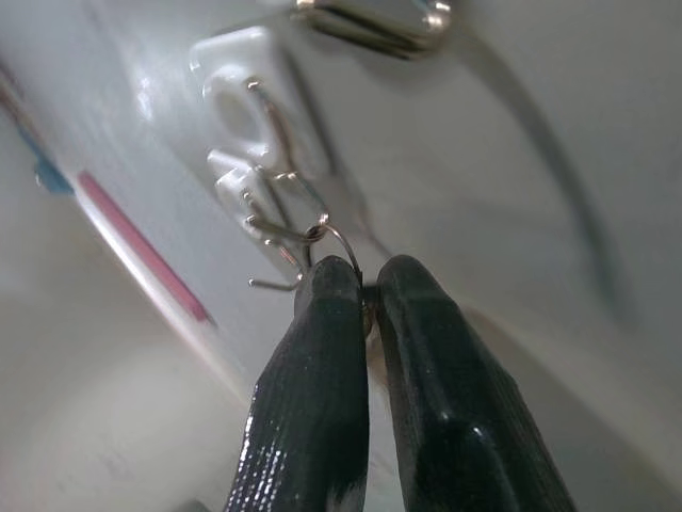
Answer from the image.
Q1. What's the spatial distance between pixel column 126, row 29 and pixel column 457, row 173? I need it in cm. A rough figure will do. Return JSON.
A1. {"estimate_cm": 16}

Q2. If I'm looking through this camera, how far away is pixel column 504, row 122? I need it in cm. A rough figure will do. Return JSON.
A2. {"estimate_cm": 7}

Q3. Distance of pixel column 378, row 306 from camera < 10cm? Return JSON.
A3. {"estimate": true}

